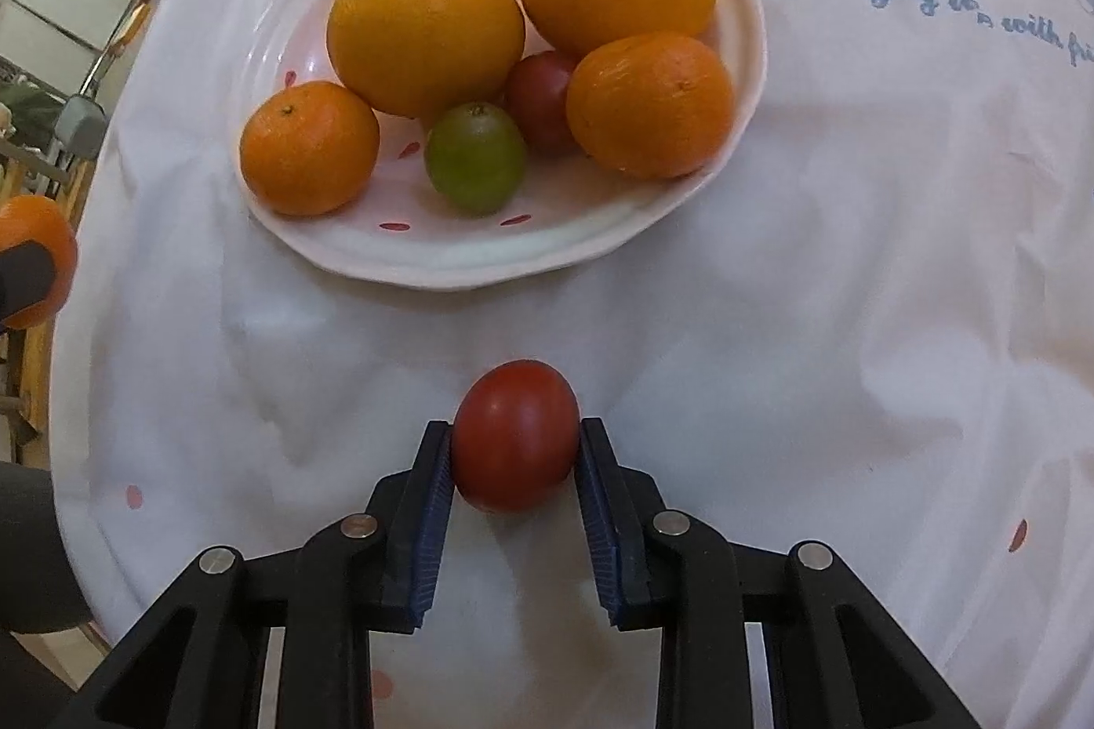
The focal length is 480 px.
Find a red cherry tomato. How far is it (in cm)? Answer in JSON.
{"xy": [514, 433], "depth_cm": 10.5}
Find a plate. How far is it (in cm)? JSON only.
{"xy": [571, 213], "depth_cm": 13.2}
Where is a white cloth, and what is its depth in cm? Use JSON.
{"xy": [888, 344], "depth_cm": 9.9}
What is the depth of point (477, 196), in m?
0.137
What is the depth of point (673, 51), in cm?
9.8
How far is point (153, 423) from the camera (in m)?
0.152
